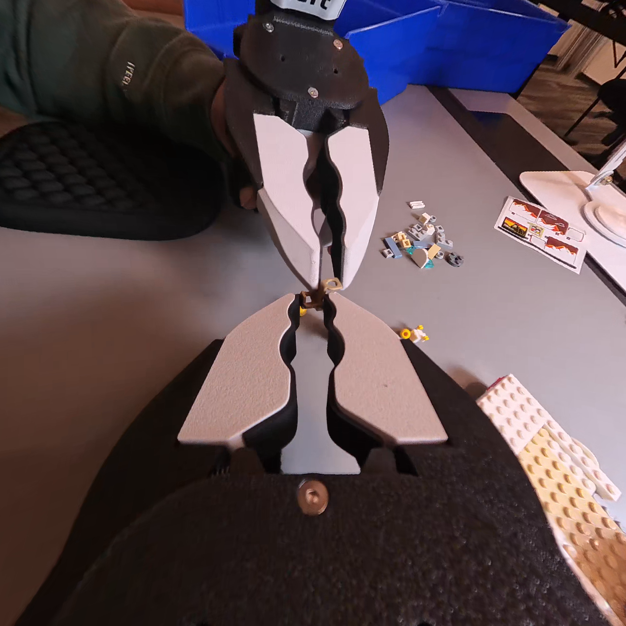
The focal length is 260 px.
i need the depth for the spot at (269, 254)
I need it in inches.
Looking through the camera, the spot at (269, 254) is about 8.9 inches away.

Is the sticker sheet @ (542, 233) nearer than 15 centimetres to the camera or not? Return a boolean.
false

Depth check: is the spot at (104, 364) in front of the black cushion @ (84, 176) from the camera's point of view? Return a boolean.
true

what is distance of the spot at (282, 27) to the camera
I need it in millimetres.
From the viewpoint of this photo, the spot at (282, 27) is 143 millimetres away.

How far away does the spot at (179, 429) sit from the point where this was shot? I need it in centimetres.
The spot at (179, 429) lies at roughly 6.6 centimetres from the camera.

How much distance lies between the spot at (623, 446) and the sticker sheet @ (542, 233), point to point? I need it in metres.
The distance separating the spot at (623, 446) and the sticker sheet @ (542, 233) is roughly 0.224 metres.

